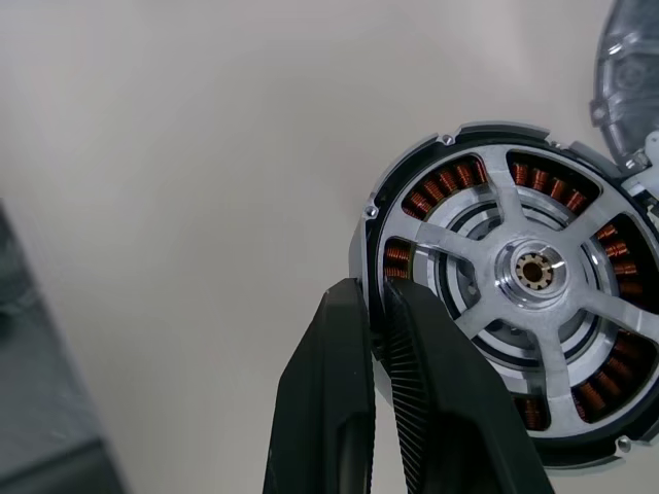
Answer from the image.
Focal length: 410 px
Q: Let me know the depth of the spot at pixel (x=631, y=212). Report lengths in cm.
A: Depth: 9.7 cm.
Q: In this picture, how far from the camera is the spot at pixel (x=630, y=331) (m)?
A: Its depth is about 0.091 m.
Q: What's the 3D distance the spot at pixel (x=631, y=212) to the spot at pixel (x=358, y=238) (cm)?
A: Best guess: 6.6 cm.
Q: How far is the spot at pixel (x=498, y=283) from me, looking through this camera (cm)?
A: It's about 9.2 cm away.
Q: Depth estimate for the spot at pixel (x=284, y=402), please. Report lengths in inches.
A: Around 2.5 in.
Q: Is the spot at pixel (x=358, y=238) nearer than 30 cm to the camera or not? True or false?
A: true
